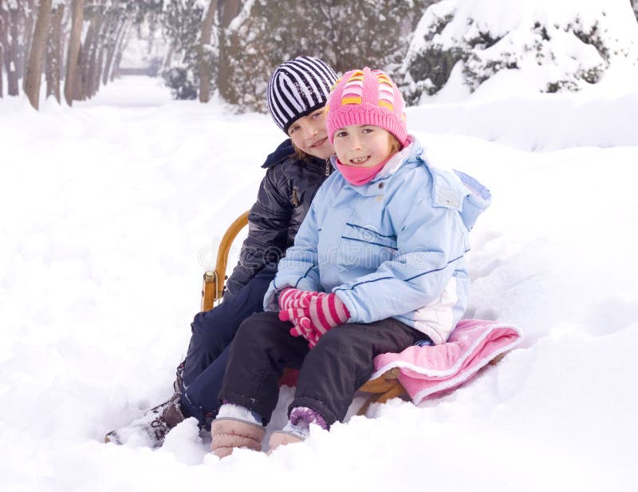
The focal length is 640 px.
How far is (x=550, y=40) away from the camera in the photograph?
28.9 ft

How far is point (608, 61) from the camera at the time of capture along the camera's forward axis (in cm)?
912

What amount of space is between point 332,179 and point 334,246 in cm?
31

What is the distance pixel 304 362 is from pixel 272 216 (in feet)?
3.54

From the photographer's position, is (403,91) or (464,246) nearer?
(464,246)

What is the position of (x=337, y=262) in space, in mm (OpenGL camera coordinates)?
(68, -59, -2318)

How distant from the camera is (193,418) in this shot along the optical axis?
7.62 ft

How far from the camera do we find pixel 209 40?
21.7m

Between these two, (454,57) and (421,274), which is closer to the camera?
(421,274)

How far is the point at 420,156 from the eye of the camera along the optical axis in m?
2.31

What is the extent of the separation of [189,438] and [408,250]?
998 mm

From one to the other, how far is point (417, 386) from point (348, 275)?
48 centimetres

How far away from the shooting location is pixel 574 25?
29.5 feet

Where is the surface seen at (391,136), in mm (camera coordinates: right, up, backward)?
(262, 395, -2332)

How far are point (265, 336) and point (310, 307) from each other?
18cm

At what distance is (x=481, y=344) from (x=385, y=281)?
0.36 m

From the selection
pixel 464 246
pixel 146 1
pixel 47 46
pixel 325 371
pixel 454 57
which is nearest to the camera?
pixel 325 371

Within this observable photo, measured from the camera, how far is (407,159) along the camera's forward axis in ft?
7.57

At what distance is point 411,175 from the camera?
2.26 meters

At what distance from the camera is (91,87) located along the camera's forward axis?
32000 mm

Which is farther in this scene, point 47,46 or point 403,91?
point 47,46

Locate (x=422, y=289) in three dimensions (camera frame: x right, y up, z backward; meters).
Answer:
(0.33, -0.14, -2.08)

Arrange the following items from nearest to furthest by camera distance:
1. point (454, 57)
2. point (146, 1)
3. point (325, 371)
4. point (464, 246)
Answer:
point (325, 371)
point (464, 246)
point (454, 57)
point (146, 1)
